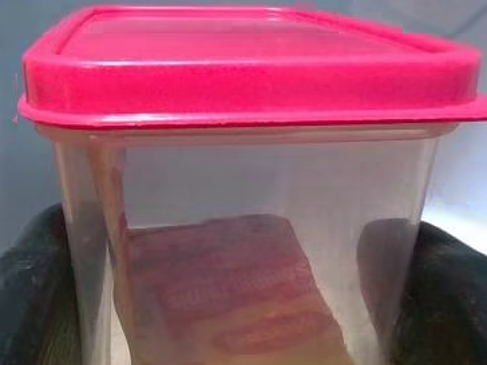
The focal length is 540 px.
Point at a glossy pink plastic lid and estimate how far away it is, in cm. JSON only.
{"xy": [248, 63], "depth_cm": 6.5}
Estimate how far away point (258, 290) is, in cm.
8.8
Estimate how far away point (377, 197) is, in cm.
7.9
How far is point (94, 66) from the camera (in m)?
0.06
